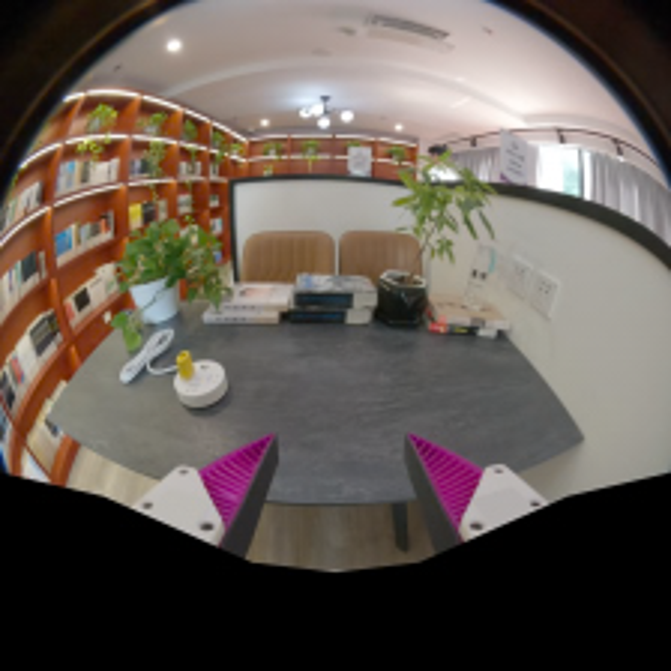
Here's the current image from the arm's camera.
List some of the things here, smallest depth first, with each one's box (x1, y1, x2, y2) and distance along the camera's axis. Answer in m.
white round device: [174, 359, 228, 407], 0.408 m
white wall socket: [527, 270, 560, 318], 0.474 m
white power strip: [120, 330, 177, 383], 0.523 m
green potted plant: [117, 216, 231, 324], 0.534 m
white wall socket: [506, 255, 533, 300], 0.565 m
green potted plant: [374, 150, 494, 327], 0.574 m
white plant pot: [129, 279, 180, 324], 0.592 m
black plant pot: [374, 270, 428, 327], 0.634 m
book: [294, 273, 377, 309], 0.635 m
book: [204, 306, 282, 324], 0.637 m
book: [288, 306, 371, 324], 0.649 m
book: [222, 282, 294, 312], 0.686 m
brown wooden chair: [240, 231, 336, 282], 1.091 m
brown wooden chair: [338, 231, 422, 285], 1.187 m
book: [129, 204, 144, 231], 1.584 m
green potted plant: [303, 141, 321, 171], 3.916 m

